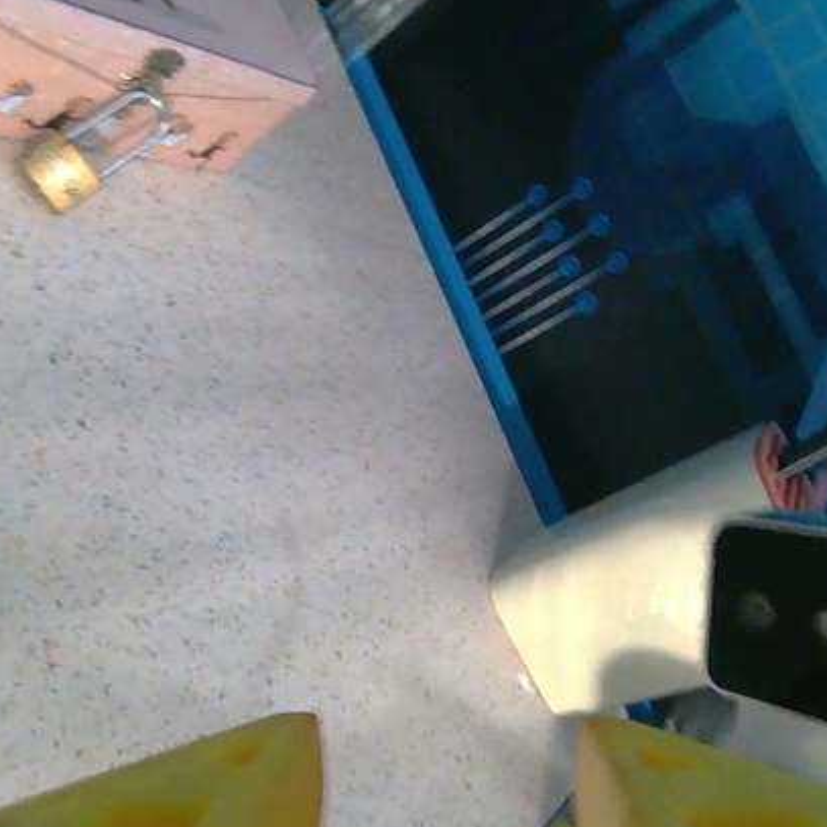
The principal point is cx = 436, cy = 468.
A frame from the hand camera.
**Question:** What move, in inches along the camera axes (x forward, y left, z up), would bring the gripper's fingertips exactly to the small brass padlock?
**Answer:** (10.9, 6.9, 7.0)

